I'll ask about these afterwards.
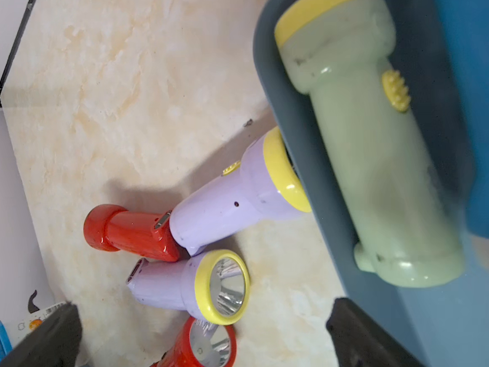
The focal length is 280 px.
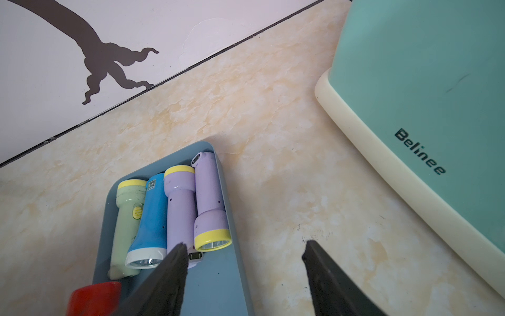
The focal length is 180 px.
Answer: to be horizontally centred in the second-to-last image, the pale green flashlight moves left.
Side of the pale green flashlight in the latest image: left.
